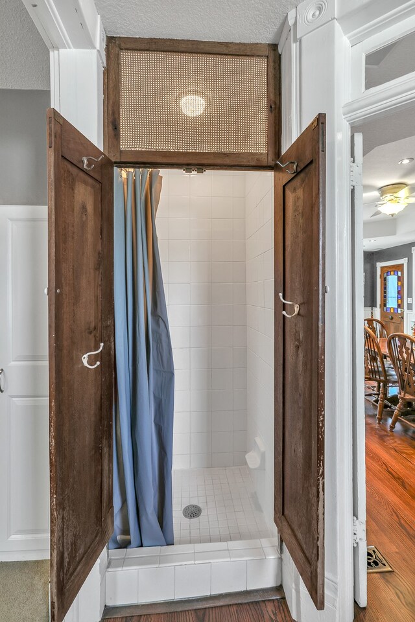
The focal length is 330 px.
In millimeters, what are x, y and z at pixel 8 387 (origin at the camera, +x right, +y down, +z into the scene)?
(-1075, 416, 1771)

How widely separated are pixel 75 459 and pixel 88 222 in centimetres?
86

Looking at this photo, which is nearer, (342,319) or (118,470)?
(342,319)

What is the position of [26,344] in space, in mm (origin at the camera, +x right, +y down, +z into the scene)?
(-980, 181, 1776)

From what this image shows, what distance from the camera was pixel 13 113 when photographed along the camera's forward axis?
1820mm

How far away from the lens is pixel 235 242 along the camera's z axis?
2.54 metres

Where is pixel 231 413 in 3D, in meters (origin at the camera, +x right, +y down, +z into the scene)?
(0.19, 0.80, 2.58)

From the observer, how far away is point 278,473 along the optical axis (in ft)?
4.82

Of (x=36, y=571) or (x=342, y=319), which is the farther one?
(x=36, y=571)

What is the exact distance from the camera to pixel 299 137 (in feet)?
3.81

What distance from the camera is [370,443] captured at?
117 inches

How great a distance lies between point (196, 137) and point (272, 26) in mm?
559

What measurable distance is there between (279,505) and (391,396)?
3.08 m

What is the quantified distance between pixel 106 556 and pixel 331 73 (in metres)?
2.24

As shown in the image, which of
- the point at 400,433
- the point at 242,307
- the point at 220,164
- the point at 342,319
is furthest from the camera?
the point at 400,433

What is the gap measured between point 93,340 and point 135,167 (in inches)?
31.4

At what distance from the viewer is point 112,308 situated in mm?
1488

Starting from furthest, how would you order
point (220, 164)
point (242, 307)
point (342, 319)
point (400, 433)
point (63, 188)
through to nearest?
point (400, 433)
point (242, 307)
point (220, 164)
point (342, 319)
point (63, 188)

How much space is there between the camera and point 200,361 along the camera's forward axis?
2557mm

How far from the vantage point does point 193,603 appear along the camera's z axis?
1.48m

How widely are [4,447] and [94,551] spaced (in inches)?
33.8

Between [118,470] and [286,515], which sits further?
[118,470]

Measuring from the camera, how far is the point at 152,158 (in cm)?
147
